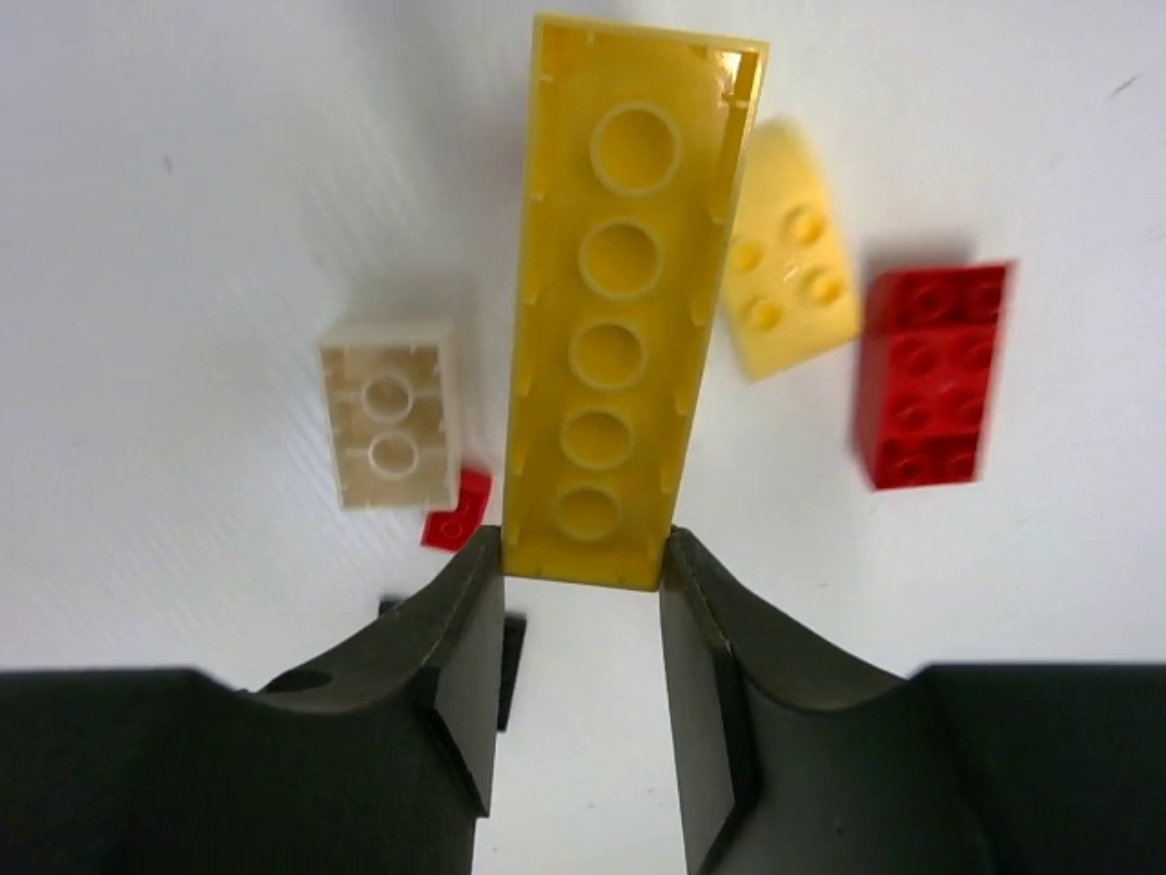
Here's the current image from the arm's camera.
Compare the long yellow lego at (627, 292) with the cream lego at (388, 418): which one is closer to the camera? The long yellow lego, it seems.
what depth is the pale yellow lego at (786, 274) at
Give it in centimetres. I'd estimate 17.8 cm.
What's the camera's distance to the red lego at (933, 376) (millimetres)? It's roughly 190 mm from the lens.
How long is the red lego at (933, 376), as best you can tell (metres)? My estimate is 0.060 m.
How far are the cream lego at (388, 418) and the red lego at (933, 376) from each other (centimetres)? approx 14.3 cm
